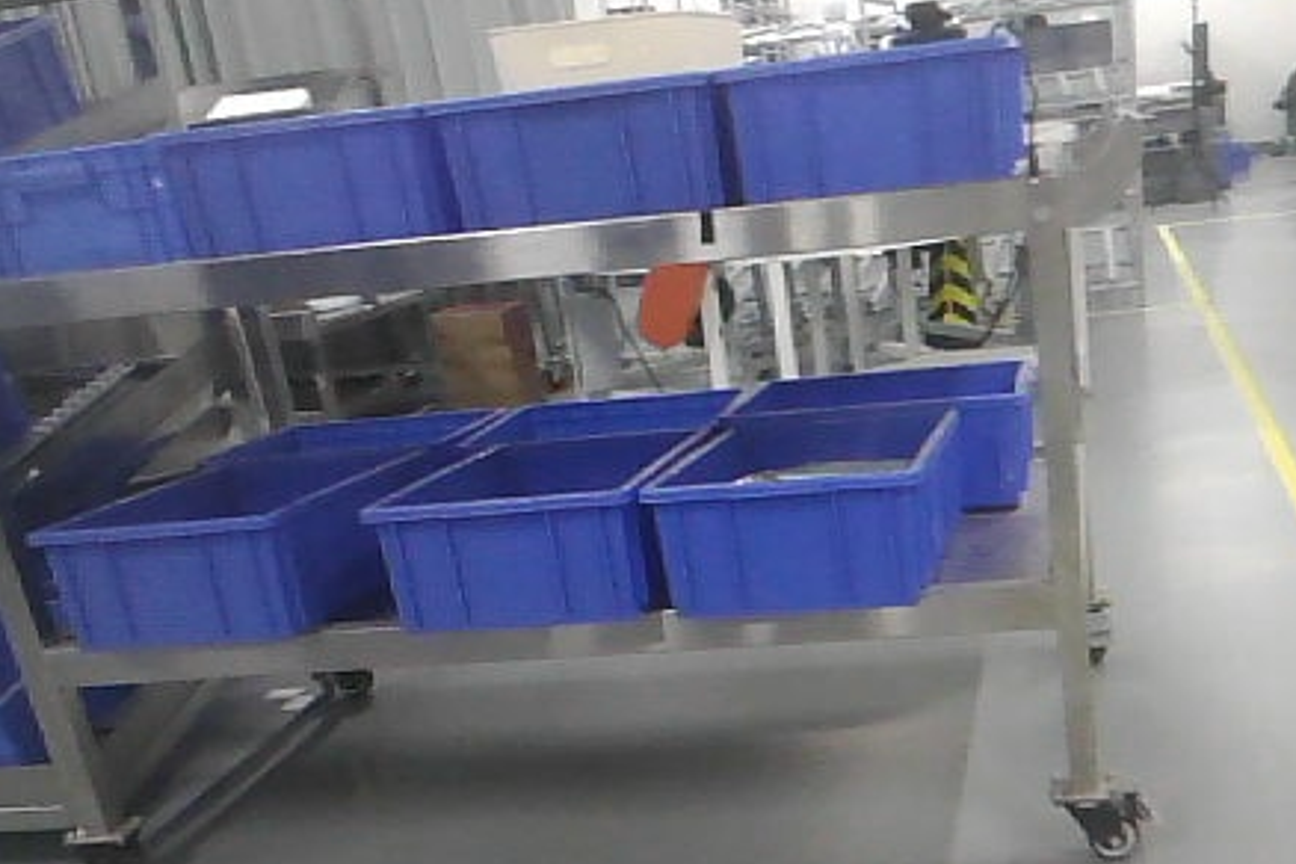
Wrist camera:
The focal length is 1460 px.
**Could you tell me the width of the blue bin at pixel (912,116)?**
Something like 0.15 meters.

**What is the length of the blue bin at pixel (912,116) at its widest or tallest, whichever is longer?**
Around 0.34 meters, longest side.

